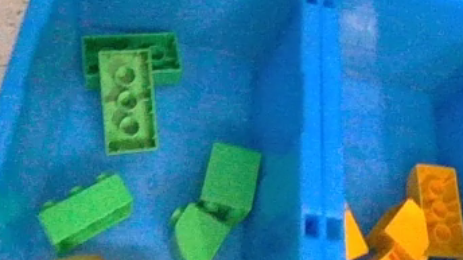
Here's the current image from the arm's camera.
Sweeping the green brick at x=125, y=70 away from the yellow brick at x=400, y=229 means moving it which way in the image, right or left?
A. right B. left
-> B
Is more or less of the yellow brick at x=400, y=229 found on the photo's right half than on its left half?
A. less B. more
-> B
